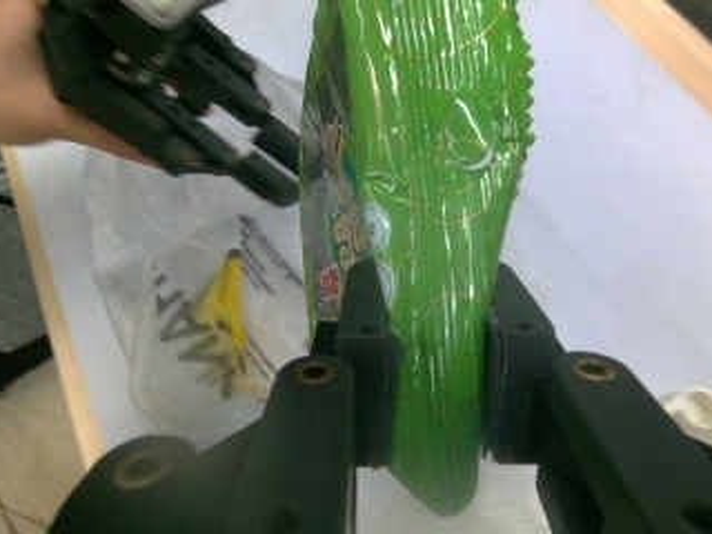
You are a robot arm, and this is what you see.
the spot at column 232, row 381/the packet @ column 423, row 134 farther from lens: The spot at column 232, row 381
